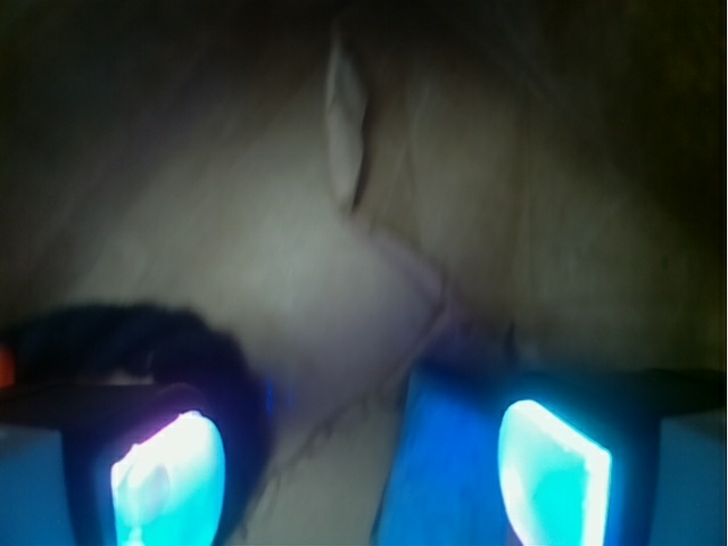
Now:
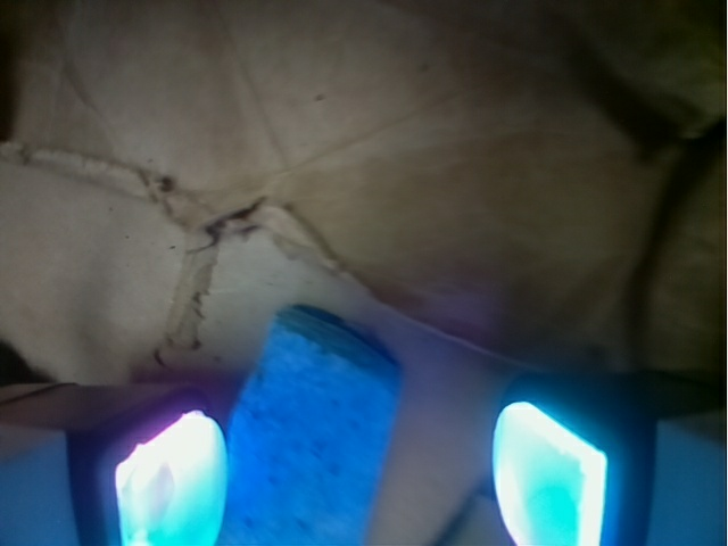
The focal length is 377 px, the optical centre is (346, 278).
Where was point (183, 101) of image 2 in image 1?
[486, 220]
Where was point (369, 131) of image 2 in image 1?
[614, 302]
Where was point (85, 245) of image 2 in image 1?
[346, 292]
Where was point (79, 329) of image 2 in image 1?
[307, 354]
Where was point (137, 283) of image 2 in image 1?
[374, 341]
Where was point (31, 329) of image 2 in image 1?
[264, 336]
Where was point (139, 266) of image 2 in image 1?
[383, 328]
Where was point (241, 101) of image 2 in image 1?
[528, 237]
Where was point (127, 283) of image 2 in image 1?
[367, 337]
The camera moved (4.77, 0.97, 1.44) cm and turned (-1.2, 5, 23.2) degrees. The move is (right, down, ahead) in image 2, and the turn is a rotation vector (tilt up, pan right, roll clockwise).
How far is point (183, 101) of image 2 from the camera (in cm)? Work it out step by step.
In image 1: (486, 220)
Lens distortion: small
With the camera's turn undone = (486, 220) rotated by (1.2, -5, -23.2) degrees = (416, 171)
Parallax in x = 416 − 183 = 233 px
Pixels from centre = 416 − 346 = 70 px
Depth = (focal length × move right − pixels from centre × move ahead) ÷ parallax = (377 × 4.77 − 70 × 1.44) ÷ 233 = (1798.29 − 100.8) ÷ 233 = 1697.49 ÷ 233 = 7.3 cm
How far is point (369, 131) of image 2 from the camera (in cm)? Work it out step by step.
In image 1: (614, 302)
Lens distortion: too large to triangulate
Depth by eye ≈ 7.5 cm
